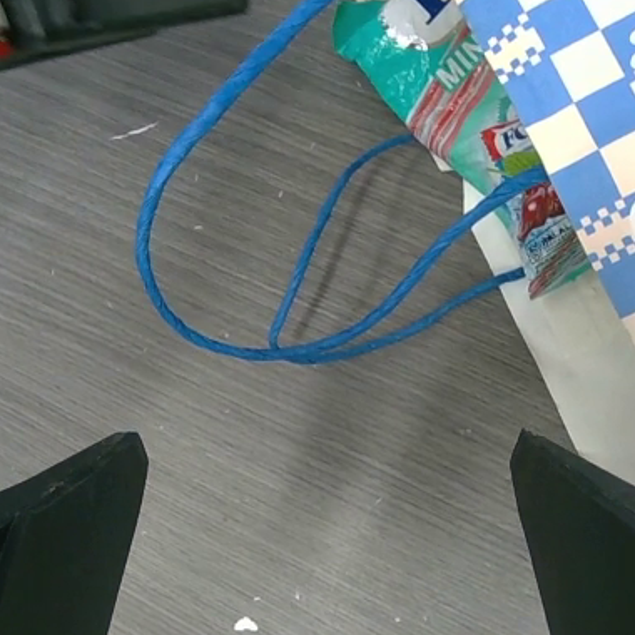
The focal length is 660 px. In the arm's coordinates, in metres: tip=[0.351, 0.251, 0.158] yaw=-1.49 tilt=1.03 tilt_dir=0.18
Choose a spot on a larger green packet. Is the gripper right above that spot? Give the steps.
Larger green packet: at (413, 44)
Going straight down, the gripper lands at: (381, 458)
Error right in the picture ≈ 0.018 m
Error up in the picture ≈ 0.165 m
Picture right, in the arm's axes = (cos(yaw), sin(yaw)) = (cos(-1.49), sin(-1.49)) = (0.081, -0.997)
Picture up, in the arm's axes = (-sin(yaw), cos(yaw)) = (0.997, 0.081)
Move = error right * picture right + error up * picture up = 0.018 * (0.081, -0.997) + 0.165 * (0.997, 0.081) = (0.166, -0.005) m
New position = tip + move = (0.351, 0.251) + (0.166, -0.005) = (0.517, 0.246) m
Length of the move = sqrt(0.166^2 + (-0.005)^2) = 0.166 m
Lined up (within 0.02 m)? 0.166 >= 0.02, so no
